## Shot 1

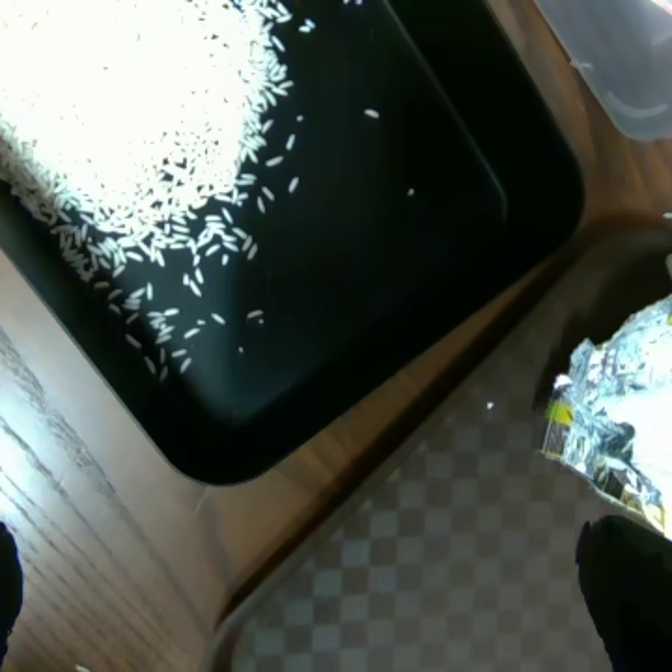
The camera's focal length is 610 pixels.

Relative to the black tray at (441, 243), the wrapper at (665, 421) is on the right in the image.
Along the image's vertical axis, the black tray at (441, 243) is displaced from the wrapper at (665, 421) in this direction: up.
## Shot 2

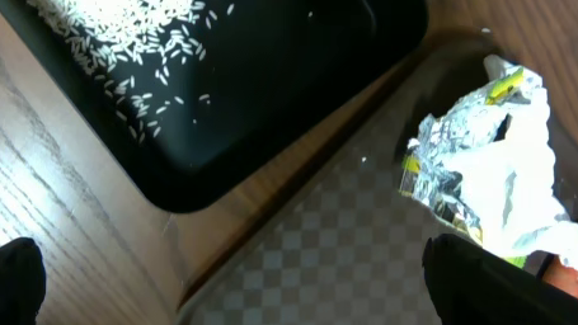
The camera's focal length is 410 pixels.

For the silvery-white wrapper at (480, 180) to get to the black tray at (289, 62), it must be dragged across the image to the left.
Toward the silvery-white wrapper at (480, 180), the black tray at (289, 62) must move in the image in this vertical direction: down.
